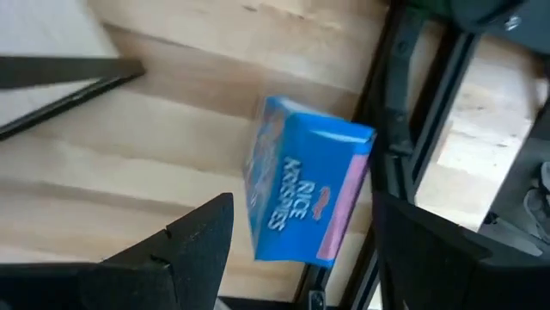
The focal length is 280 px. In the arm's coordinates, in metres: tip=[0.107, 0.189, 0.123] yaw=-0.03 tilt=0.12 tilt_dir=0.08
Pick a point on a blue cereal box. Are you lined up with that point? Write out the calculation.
Blue cereal box: pixel (306, 194)
Going straight down, the gripper lands at: (302, 188)
Error right in the image ≈ 0.002 m
Error up in the image ≈ -0.003 m
Image right, in the arm's axes = (cos(yaw), sin(yaw)) = (cos(-0.03), sin(-0.03)) = (1.000, -0.030)
Image up, in the arm's axes = (-sin(yaw), cos(yaw)) = (0.030, 1.000)
Move = error right × image right + error up × image up = 0.002 × (1.000, -0.030) + (-0.003) × (0.030, 1.000) = (0.002, -0.003) m
New position = tip + move = (0.107, 0.189) + (0.002, -0.003) = (0.109, 0.186) m
Length of the move = √(0.002² + (-0.003)²) = 0.004 m
Lined up (within 0.02 m)? 0.004 < 0.02, so yes
